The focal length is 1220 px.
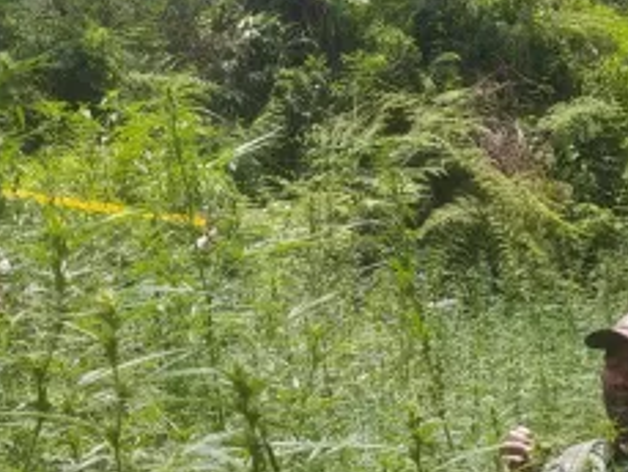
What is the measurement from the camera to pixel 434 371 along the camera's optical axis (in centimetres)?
248

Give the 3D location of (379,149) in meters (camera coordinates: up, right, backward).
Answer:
(0.33, 0.25, -4.80)

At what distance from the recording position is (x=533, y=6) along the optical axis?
13427mm

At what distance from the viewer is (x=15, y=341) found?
161 cm

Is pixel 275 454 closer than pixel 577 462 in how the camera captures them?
Yes

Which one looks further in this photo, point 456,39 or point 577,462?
point 456,39

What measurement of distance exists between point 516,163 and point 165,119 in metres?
9.36

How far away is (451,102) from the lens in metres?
11.7

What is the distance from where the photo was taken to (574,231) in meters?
11.3

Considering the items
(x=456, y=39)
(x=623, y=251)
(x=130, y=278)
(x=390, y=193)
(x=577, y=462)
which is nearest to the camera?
(x=130, y=278)

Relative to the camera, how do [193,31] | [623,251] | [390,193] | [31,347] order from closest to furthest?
[31,347] < [390,193] < [623,251] < [193,31]

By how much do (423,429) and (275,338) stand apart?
1.26m

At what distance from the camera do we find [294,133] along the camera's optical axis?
12029mm

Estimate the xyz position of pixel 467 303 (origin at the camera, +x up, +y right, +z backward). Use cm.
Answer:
(-51, 113, -937)

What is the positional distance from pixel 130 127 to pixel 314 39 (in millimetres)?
9694

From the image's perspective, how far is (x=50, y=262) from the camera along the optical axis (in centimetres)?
156

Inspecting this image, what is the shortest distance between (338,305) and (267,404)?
149 centimetres

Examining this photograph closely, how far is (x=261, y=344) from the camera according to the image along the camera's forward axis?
2803 mm

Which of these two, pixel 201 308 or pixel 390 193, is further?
pixel 390 193

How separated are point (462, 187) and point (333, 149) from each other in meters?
7.23

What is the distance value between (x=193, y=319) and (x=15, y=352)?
546 millimetres

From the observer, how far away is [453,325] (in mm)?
7217

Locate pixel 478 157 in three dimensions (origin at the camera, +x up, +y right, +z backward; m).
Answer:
(0.70, 1.45, -11.28)
